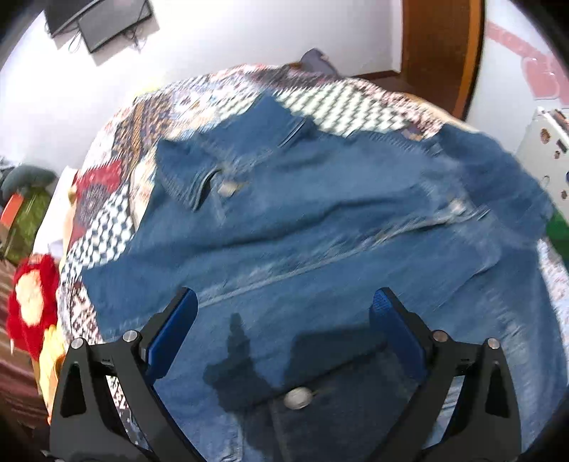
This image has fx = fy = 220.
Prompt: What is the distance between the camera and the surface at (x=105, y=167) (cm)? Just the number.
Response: 38.0

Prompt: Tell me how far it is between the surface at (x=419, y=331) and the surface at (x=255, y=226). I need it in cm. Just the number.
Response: 16.2

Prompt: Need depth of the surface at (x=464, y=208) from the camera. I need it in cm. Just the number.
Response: 16.6

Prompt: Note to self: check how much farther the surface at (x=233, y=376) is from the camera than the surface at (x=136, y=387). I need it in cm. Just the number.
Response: 9.9

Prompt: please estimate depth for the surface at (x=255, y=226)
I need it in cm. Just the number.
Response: 20.1

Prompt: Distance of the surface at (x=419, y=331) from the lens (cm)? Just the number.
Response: 6.7

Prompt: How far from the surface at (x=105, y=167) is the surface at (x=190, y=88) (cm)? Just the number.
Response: 31.7

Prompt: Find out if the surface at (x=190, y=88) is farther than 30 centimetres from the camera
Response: Yep

